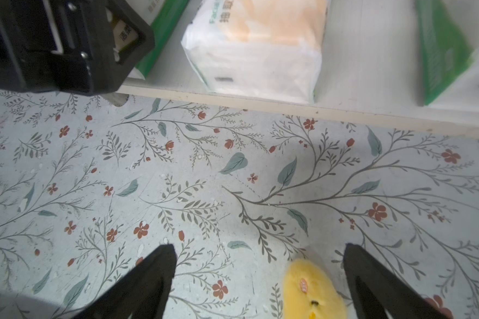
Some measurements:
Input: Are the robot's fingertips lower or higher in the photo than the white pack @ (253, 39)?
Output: In the photo, the robot's fingertips appear lower than the white pack @ (253, 39).
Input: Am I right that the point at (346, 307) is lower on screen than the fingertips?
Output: Yes.
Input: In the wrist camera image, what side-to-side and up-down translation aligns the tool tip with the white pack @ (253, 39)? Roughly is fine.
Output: 4 millimeters left and 95 millimeters up in the gripper's own frame.
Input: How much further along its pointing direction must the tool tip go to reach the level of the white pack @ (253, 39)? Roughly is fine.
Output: 57 millimeters or so.
